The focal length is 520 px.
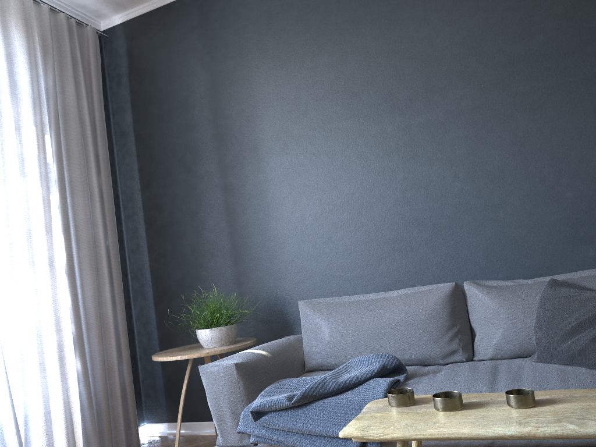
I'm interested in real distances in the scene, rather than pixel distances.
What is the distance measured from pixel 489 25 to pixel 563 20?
36 cm

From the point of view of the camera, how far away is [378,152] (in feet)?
9.79

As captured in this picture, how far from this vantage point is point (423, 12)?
2903 mm

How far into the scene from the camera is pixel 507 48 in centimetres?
272

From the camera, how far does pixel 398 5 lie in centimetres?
296

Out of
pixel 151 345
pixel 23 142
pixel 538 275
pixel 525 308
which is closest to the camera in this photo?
pixel 525 308

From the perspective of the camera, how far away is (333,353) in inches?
104

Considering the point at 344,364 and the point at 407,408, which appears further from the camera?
the point at 344,364

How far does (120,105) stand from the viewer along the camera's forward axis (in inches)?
148

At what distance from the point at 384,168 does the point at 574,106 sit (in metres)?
1.00

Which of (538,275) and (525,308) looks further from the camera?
(538,275)

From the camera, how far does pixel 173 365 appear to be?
3501mm

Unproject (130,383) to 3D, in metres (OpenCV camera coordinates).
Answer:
(-1.04, 0.95, 3.22)

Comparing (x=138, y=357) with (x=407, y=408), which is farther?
(x=138, y=357)

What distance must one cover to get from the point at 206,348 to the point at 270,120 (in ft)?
4.74

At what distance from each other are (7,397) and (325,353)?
1.55 meters

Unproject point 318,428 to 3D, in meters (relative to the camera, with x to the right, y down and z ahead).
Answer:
(0.08, 0.76, 2.01)

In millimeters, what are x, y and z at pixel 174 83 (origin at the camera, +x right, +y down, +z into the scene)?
(-855, -1025, 3568)

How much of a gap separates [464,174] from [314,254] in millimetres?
975

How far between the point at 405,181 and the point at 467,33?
2.82 ft

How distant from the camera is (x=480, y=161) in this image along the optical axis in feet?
9.05

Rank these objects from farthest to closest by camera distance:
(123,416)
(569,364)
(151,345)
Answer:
(151,345) > (123,416) > (569,364)

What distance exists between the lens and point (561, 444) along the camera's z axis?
172 cm
